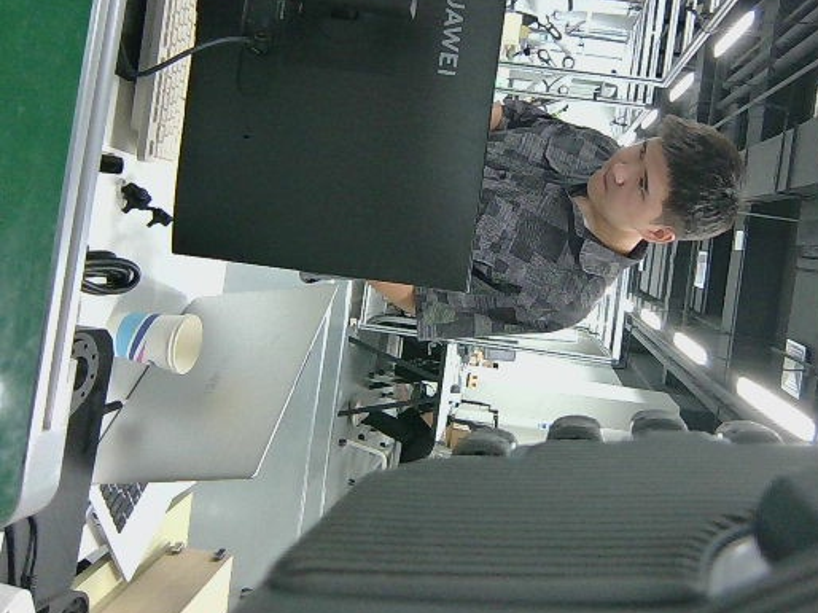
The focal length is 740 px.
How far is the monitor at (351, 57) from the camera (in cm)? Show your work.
Real span ≈ 30.8 cm
Endpoints: (198, 38), (494, 75)
Apparent span = sqrt((494 - 198)^2 + (75 - 38)^2) = 298 px
Depth = focal length * real span / apparent span = 740 * 30.8 / 298 = 76.5 cm
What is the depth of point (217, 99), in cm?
77.1
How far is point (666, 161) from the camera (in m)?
1.017
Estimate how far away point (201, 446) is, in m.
0.833
